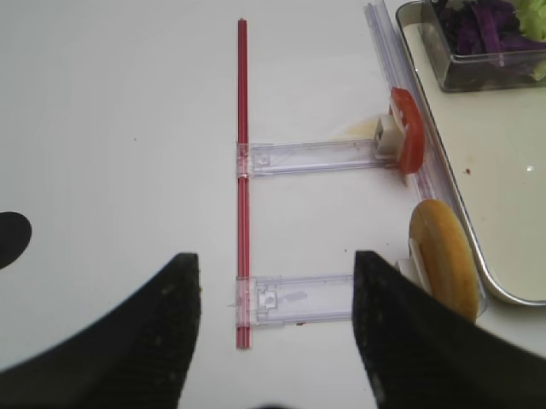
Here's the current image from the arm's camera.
the tomato slice less than 700 millimetres from the end effector fingertips
Reply YES or NO. YES
